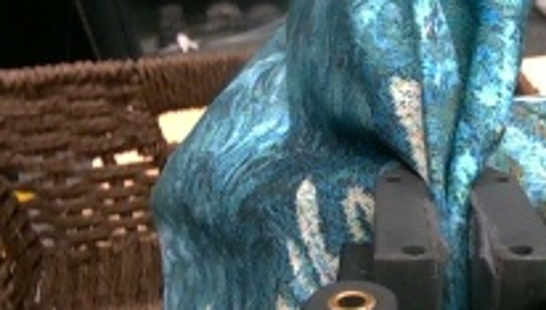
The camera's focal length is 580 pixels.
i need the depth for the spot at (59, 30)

127.9cm

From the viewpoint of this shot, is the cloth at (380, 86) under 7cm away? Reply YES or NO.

NO

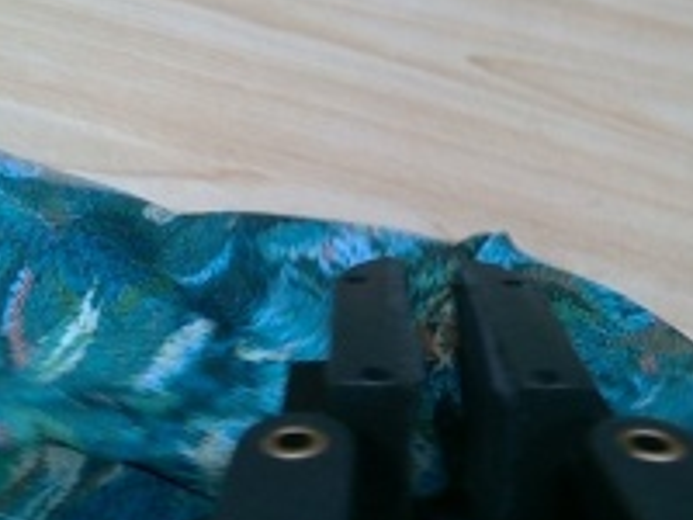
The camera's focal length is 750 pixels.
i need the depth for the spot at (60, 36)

21.2cm

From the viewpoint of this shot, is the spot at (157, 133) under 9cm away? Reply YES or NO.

NO

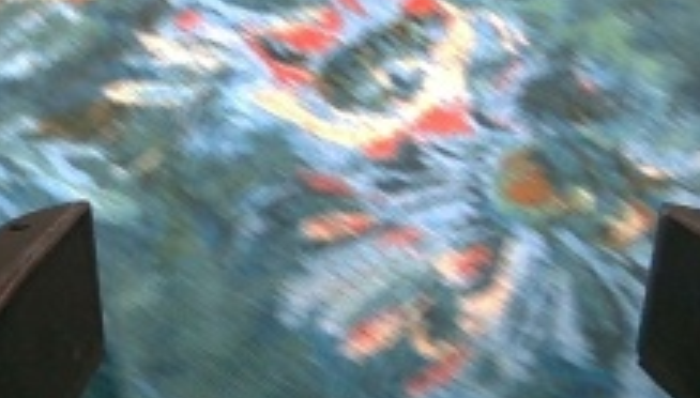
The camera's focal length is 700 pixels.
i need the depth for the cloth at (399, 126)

15.3cm

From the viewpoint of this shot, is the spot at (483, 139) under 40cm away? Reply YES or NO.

YES

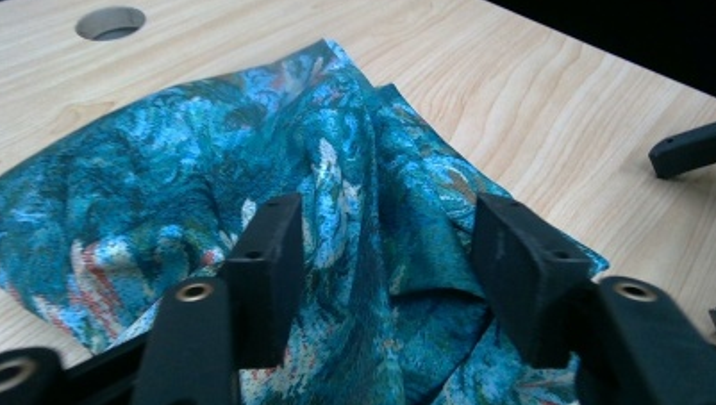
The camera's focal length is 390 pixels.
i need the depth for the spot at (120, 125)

15.2cm

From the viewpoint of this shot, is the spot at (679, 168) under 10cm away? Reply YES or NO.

NO

